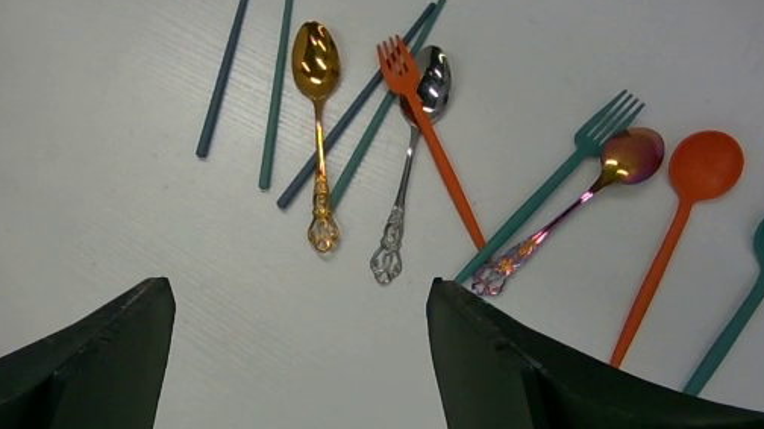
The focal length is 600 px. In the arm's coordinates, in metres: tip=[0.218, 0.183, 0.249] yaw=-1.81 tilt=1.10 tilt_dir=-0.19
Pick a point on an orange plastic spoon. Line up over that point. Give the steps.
Orange plastic spoon: at (707, 158)
Where the gripper would land: (341, 332)
Offset right in the image ≈ 0.233 m
Offset up in the image ≈ 0.103 m
Image right, in the arm's axes = (cos(yaw), sin(yaw)) = (cos(-1.81), sin(-1.81)) = (-0.237, -0.972)
Image up, in the arm's axes = (-sin(yaw), cos(yaw)) = (0.972, -0.237)
Move = offset right × image right + offset up × image up = 0.233 × (-0.237, -0.972) + 0.103 × (0.972, -0.237) = (0.045, -0.251) m
Target = tip + move = (0.218, 0.183) + (0.045, -0.251) = (0.263, -0.068) m
Length of the move = √(0.045² + (-0.251)²) = 0.255 m
Lined up to begin with (within 0.02 m)? 0.255 ≥ 0.02, so no
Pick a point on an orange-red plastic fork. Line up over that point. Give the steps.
Orange-red plastic fork: at (397, 65)
Where the gripper would land: (341, 332)
Offset right in the image ≈ 0.044 m
Offset up in the image ≈ 0.179 m
Image right, in the arm's axes = (cos(yaw), sin(yaw)) = (cos(-1.81), sin(-1.81)) = (-0.237, -0.972)
Image up, in the arm's axes = (-sin(yaw), cos(yaw)) = (0.972, -0.237)
Move = offset right × image right + offset up × image up = 0.044 × (-0.237, -0.972) + 0.179 × (0.972, -0.237) = (0.164, -0.085) m
Target = tip + move = (0.218, 0.183) + (0.164, -0.085) = (0.382, 0.098) m
Length of the move = √(0.164² + (-0.085)²) = 0.185 m
Lined up to begin with (within 0.02 m)? 0.185 ≥ 0.02, so no
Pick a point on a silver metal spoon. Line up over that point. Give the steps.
Silver metal spoon: at (438, 81)
Where the gripper would land: (341, 332)
Offset right in the image ≈ 0.069 m
Offset up in the image ≈ 0.164 m
Image right, in the arm's axes = (cos(yaw), sin(yaw)) = (cos(-1.81), sin(-1.81)) = (-0.237, -0.972)
Image up, in the arm's axes = (-sin(yaw), cos(yaw)) = (0.972, -0.237)
Move = offset right × image right + offset up × image up = 0.069 × (-0.237, -0.972) + 0.164 × (0.972, -0.237) = (0.143, -0.106) m
Target = tip + move = (0.218, 0.183) + (0.143, -0.106) = (0.361, 0.077) m
Length of the move = √(0.143² + (-0.106)²) = 0.178 m
Lined up to begin with (within 0.02 m)? 0.178 ≥ 0.02, so no
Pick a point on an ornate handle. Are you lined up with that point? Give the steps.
Ornate handle: at (387, 263)
Where the gripper would land: (341, 332)
Offset right in the image ≈ 0.030 m
Offset up in the image ≈ 0.044 m
Image right, in the arm's axes = (cos(yaw), sin(yaw)) = (cos(-1.81), sin(-1.81)) = (-0.237, -0.972)
Image up, in the arm's axes = (-sin(yaw), cos(yaw)) = (0.972, -0.237)
Move = offset right × image right + offset up × image up = 0.030 × (-0.237, -0.972) + 0.044 × (0.972, -0.237) = (0.036, -0.040) m
Target = tip + move = (0.218, 0.183) + (0.036, -0.040) = (0.254, 0.143) m
Length of the move = √(0.036² + (-0.040)²) = 0.054 m
Lined up (within 0.02 m)? 0.054 ≥ 0.02, so no
